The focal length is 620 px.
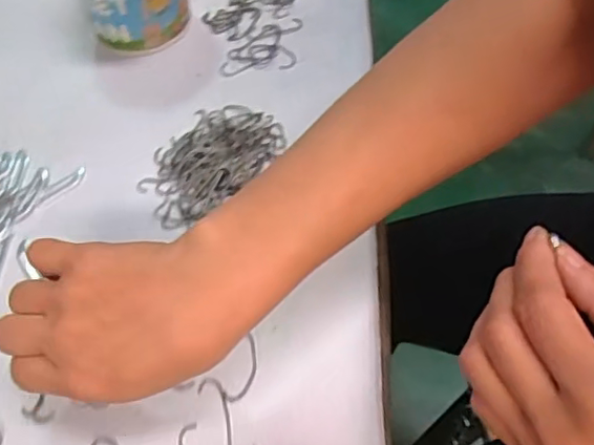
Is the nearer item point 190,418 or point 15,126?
point 190,418

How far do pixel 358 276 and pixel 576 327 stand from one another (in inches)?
5.86

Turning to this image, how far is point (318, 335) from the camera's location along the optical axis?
35.4 cm

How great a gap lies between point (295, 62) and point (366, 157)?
0.22m

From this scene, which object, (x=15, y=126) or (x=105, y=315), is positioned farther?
(x=15, y=126)

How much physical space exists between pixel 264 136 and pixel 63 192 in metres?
0.14

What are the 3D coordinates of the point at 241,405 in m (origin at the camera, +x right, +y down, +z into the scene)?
(-0.030, 0.098, 0.339)

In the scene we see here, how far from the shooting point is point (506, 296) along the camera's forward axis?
9.97 inches

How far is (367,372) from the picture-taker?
344 mm

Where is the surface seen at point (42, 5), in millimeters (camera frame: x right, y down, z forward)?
(-223, -190, 524)

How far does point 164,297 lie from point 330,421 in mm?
122

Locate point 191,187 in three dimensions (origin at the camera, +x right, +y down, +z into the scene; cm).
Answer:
(-7.0, -2.4, 40.8)

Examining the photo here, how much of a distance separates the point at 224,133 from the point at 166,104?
0.06 m

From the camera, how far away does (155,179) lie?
416 mm

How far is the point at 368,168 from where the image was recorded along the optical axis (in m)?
0.27

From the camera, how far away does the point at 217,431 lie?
33.3 cm

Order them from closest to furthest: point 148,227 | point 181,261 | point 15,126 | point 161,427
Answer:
point 181,261 < point 161,427 < point 148,227 < point 15,126

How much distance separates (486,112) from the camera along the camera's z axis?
0.28m

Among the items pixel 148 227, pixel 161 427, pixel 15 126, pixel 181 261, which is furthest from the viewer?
pixel 15 126

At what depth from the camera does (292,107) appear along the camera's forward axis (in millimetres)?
440

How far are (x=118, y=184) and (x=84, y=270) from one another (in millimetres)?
145

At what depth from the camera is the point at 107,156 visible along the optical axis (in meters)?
0.43

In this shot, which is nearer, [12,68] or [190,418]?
[190,418]
